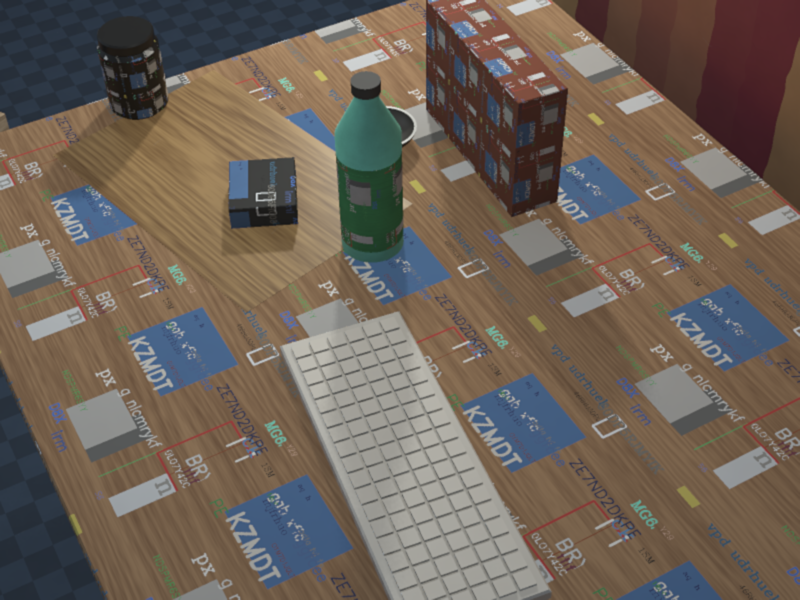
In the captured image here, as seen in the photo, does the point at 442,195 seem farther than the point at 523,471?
Yes

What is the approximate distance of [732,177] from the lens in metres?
1.476

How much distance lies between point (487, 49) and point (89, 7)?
1942mm

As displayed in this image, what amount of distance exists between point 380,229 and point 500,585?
1.412 ft

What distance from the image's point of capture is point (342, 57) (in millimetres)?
1656

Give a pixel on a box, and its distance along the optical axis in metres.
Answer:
[262, 193], 1.425 metres

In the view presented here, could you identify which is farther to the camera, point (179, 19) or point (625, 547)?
point (179, 19)

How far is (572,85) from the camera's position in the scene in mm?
1605

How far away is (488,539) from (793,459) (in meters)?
0.307

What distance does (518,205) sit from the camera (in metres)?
1.425

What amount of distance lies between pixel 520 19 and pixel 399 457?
76.0cm

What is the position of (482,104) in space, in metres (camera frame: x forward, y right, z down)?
(1.407, 0.091, -0.216)

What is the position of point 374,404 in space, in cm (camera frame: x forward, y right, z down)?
(122.6, -2.5, 10.1)

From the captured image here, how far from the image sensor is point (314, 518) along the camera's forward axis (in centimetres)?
115.5

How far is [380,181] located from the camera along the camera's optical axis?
1306 millimetres

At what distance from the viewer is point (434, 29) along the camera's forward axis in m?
1.466

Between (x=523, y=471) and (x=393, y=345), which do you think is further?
(x=393, y=345)

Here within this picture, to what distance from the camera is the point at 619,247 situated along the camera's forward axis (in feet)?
4.584
